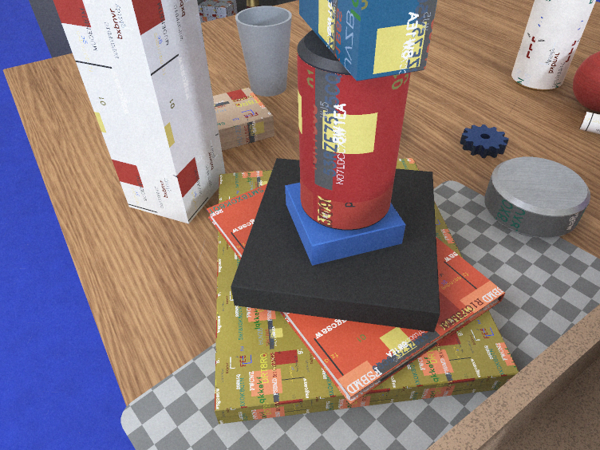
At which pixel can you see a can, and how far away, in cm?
[346,139], 26.7 cm

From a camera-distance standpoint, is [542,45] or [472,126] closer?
[472,126]

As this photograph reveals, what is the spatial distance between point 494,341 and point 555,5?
17.27 inches

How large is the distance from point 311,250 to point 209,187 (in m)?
0.182

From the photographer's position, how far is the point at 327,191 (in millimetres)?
298

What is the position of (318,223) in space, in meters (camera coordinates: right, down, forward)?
(0.013, -0.001, 0.329)

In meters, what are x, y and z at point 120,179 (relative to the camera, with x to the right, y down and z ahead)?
(-0.169, -0.043, 0.437)

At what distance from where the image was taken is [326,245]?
0.318m

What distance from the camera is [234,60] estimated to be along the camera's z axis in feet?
2.301

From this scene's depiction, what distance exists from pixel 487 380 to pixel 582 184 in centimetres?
22.4

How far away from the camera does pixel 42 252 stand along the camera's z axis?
1441mm

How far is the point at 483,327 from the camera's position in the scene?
32.9 cm

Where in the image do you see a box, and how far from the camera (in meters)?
(349, 281), 0.318 meters

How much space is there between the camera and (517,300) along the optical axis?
0.370m

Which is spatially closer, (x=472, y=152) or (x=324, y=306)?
(x=324, y=306)

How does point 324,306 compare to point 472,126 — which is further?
point 472,126

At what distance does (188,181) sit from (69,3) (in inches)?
6.43

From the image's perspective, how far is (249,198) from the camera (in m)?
0.419

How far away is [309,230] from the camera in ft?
1.064
